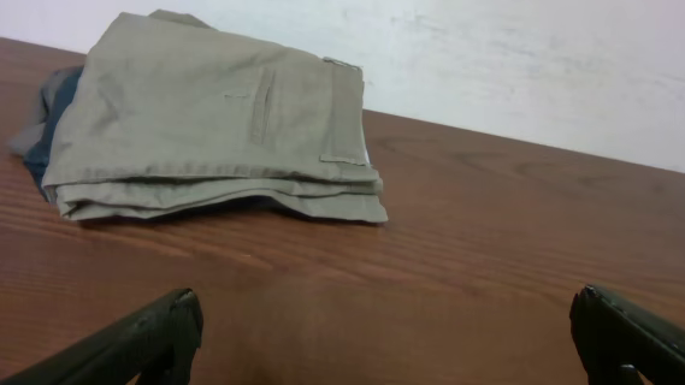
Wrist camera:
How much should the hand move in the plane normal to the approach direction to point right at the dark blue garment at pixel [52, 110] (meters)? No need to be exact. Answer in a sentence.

Aligning the claw with the dark blue garment at pixel [52, 110] in the gripper's own frame takes 0.29 meters to the left and 0.03 meters down.

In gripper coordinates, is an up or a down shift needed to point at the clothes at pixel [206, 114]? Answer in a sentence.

For pointing at the clothes at pixel [206, 114], the required vertical shift in the end effector's frame is down.

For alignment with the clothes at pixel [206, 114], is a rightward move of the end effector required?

No.

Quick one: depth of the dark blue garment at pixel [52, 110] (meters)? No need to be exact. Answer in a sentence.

Relative to the camera, the dark blue garment at pixel [52, 110] sits at a depth of 0.33 meters.

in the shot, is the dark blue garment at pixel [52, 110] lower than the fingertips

No.

